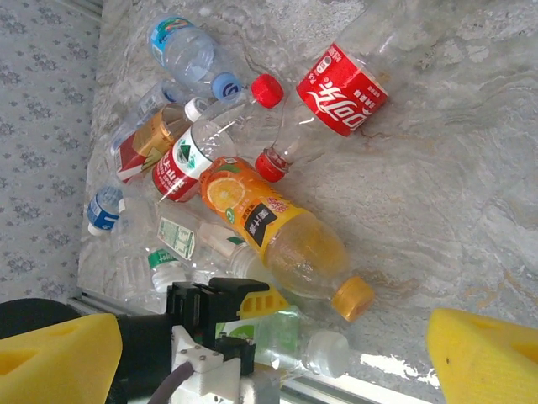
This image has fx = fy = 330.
If a gripper meant to grasp the leftmost of the yellow cap near (353, 299) or the blue-capped bottle near (189, 50) in the image slipped onto the other one, which did it end up grasping? the yellow cap
An arrow drawn on the photo from the blue-capped bottle near (189, 50) to the red-labelled cola bottle near (340, 88) points which way horizontally, right or left? right
If you slide a card upward over the picture from the bottom, which of the yellow cap near (353, 299) or the red-labelled cola bottle near (340, 88) disappears sooner? the yellow cap
Would telling the robot to swing its gripper leftward in the camera frame send it away from it or toward it, with respect to the red-labelled cola bottle near (340, 88)? away from it
Coming at the yellow cap near (353, 299) from the side nearest the gripper: is that from the right or left in the image? left
